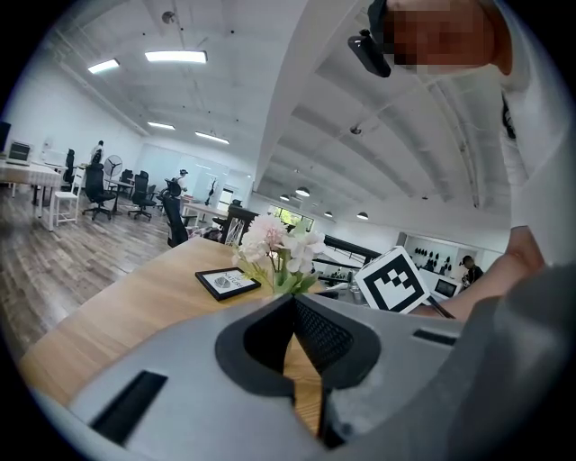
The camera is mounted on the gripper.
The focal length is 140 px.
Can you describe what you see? I see my gripper over a wooden table in a bright open office, with a person close by on the right and desks and chairs in the background.
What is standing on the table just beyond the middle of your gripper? It is a bunch of flowers with green leaves.
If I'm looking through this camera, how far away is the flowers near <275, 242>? around 0.18 meters
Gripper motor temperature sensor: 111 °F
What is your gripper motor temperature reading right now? 111 °F
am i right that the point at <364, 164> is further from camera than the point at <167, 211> yes
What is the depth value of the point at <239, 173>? around 4.99 meters
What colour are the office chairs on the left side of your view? The office chairs are black.
